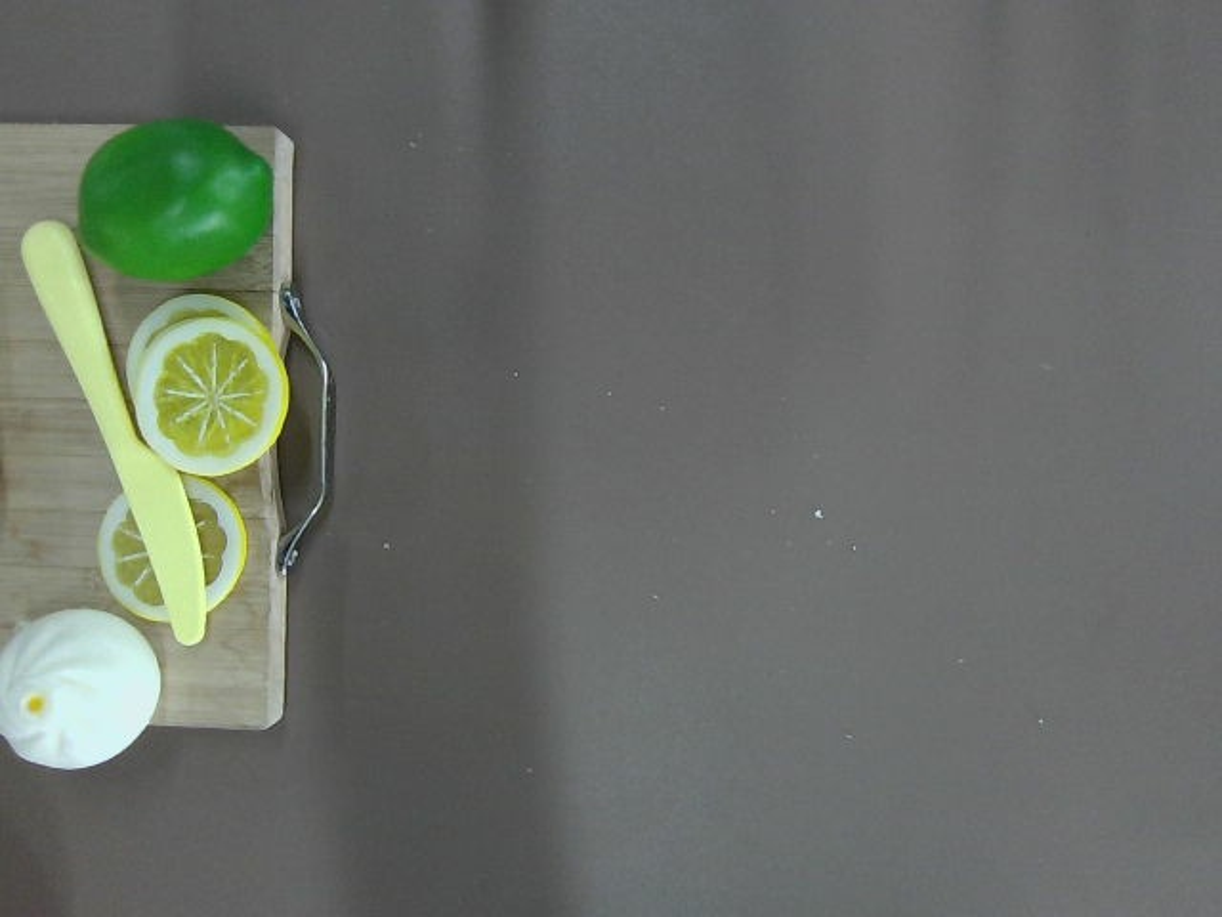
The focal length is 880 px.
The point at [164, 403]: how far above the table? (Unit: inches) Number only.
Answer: 1.3
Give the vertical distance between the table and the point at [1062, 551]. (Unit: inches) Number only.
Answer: 0.0
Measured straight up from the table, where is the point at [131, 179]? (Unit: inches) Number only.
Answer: 2.5
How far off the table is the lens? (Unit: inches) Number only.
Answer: 14.2
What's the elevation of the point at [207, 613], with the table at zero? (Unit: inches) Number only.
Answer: 0.7
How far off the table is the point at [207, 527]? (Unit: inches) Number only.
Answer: 0.8
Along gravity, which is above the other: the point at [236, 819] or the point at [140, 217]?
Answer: point at [140, 217]
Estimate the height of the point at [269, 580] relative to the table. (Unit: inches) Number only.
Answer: 0.6
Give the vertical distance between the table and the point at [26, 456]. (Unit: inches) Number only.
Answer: 0.6
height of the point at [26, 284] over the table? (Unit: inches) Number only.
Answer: 0.6
